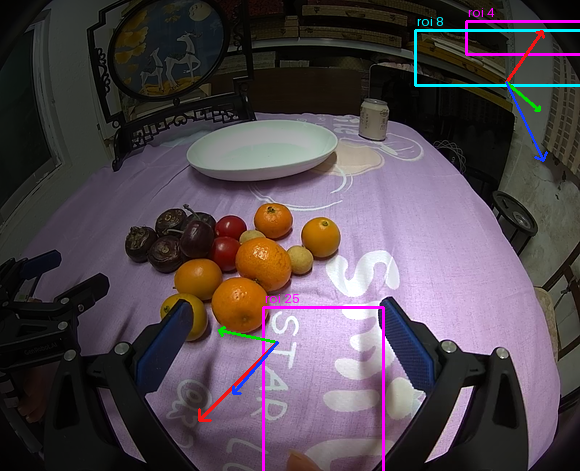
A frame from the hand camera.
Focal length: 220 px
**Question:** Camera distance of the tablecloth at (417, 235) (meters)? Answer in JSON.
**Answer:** {"result_m": 0.217}

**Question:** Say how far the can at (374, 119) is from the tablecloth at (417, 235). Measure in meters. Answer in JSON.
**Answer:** {"result_m": 0.314}

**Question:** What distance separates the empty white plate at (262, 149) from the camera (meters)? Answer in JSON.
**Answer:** {"result_m": 0.384}

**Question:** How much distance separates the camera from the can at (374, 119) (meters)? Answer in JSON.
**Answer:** {"result_m": 0.404}

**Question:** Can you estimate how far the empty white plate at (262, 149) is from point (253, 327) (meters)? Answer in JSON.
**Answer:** {"result_m": 0.327}

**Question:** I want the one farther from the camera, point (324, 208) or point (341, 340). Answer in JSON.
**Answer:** {"result": "point (324, 208)"}

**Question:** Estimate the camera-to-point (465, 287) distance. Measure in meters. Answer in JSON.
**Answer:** {"result_m": 0.162}

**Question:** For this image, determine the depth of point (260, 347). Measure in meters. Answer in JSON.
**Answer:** {"result_m": 0.148}

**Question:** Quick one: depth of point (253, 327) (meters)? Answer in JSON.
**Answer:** {"result_m": 0.144}

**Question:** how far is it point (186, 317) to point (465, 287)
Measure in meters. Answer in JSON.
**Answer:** {"result_m": 0.235}

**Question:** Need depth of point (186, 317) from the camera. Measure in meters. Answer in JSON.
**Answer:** {"result_m": 0.100}

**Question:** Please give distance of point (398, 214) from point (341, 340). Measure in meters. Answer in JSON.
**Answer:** {"result_m": 0.168}

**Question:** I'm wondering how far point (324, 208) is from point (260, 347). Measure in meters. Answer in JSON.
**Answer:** {"result_m": 0.172}

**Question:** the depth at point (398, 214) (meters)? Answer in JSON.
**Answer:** {"result_m": 0.244}

